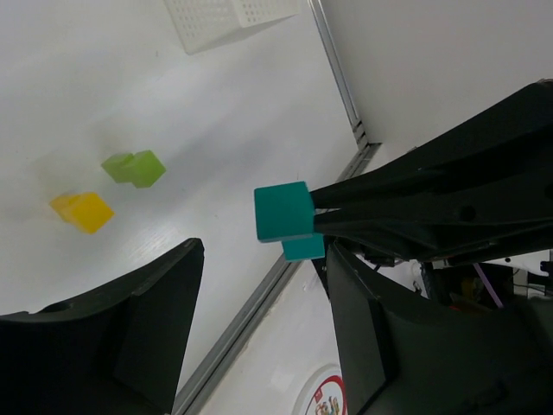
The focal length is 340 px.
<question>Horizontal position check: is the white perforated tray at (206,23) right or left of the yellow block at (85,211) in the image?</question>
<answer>right</answer>
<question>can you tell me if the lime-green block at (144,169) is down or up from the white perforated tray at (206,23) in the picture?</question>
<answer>down</answer>
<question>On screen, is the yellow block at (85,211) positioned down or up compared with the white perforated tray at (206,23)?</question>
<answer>down</answer>
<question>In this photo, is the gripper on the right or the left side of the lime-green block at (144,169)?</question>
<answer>right</answer>
